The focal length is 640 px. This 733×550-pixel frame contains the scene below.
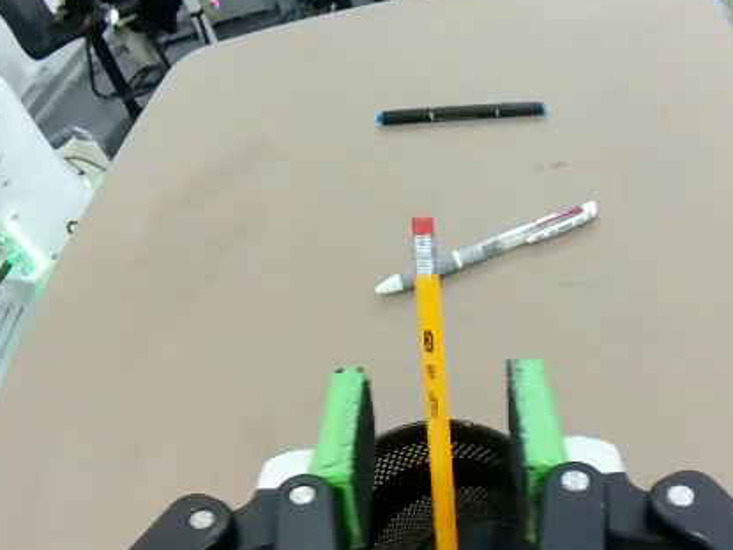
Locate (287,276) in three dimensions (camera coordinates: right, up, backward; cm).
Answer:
(-5.3, -0.1, -42.2)

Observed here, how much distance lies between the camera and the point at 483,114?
1.530 feet

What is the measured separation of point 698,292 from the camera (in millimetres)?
313

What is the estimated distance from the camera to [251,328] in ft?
1.314

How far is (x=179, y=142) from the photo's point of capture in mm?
592

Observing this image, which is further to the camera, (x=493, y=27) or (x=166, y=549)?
(x=493, y=27)

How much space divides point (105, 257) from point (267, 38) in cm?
33.1

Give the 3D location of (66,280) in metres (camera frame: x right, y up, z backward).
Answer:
(-0.255, -0.006, -0.503)

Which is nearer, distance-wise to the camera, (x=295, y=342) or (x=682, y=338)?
(x=682, y=338)

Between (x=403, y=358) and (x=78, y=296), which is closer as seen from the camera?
(x=403, y=358)

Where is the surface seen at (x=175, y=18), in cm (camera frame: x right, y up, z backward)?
(-84.4, 109.2, -254.2)

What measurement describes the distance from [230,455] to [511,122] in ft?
0.991

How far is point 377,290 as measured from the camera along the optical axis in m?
0.379

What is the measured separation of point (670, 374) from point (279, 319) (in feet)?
0.760

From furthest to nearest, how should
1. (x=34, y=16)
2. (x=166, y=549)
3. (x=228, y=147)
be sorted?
(x=34, y=16) → (x=228, y=147) → (x=166, y=549)

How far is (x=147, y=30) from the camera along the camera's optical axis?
248.2 centimetres

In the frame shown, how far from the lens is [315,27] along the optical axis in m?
0.674

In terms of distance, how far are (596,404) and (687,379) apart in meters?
0.048

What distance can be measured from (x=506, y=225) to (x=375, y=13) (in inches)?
14.57

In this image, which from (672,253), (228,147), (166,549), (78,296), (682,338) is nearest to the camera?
(166,549)

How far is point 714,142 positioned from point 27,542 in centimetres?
51.8

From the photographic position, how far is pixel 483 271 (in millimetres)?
373

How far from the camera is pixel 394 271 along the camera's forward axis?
0.395 meters
